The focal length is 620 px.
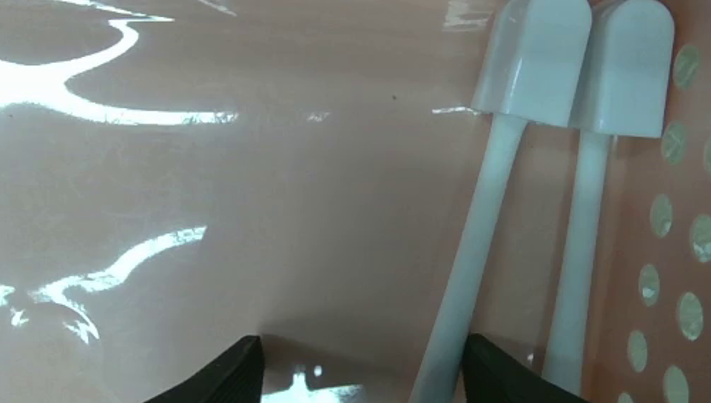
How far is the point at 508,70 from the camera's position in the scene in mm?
120

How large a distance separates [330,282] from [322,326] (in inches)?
0.45

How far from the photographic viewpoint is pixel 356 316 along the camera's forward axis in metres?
0.150

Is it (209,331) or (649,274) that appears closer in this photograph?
(649,274)

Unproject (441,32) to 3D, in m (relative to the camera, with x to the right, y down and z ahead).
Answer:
(0.019, -0.037, 0.134)

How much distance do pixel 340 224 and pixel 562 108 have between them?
5.6cm

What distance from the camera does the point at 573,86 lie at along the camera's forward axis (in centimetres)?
11.7

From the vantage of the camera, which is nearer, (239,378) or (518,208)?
(239,378)

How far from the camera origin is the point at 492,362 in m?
0.115

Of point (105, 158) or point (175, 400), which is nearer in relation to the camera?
point (175, 400)

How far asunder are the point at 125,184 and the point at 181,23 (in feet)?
0.129

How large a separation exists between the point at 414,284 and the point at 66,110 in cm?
9.0

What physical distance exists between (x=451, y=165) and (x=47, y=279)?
0.101 m

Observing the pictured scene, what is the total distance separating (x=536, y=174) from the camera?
139 mm

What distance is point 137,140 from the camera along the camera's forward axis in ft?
0.469

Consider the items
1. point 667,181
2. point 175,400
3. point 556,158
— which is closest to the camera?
point 175,400

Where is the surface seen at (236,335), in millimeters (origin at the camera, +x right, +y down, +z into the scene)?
(-29, 33, 153)

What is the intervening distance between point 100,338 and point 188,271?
0.096 feet

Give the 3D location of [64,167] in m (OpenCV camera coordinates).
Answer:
(-0.068, -0.008, 0.145)

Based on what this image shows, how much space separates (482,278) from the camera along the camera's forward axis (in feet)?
0.477

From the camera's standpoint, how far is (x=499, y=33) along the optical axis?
12.8cm

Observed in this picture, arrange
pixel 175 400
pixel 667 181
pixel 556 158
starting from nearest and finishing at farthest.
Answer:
pixel 175 400 → pixel 667 181 → pixel 556 158

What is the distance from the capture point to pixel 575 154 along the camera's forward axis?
0.450 feet
